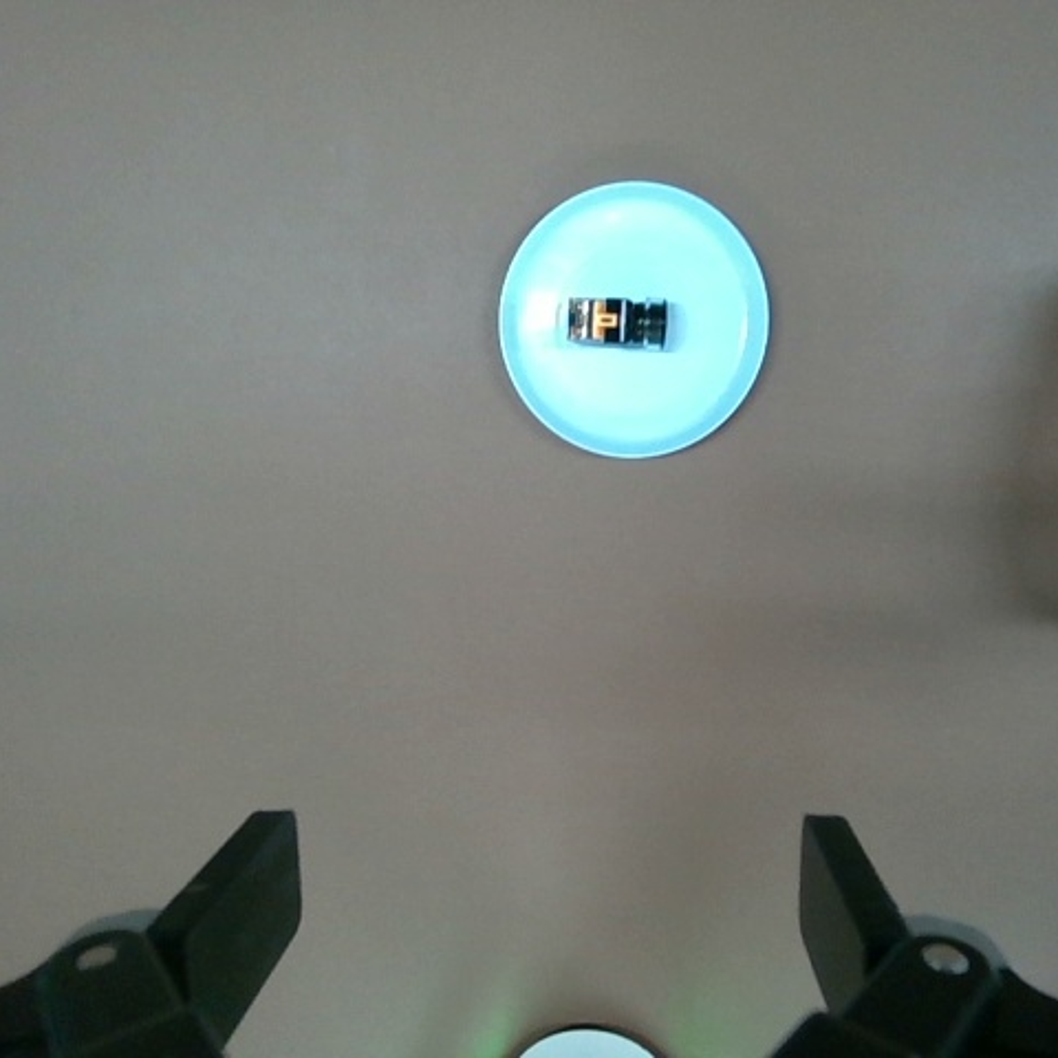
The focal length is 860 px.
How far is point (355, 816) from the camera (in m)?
0.69
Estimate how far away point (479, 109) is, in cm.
58.6
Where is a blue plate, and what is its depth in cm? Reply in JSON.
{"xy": [624, 241], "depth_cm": 58.9}
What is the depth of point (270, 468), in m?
0.64
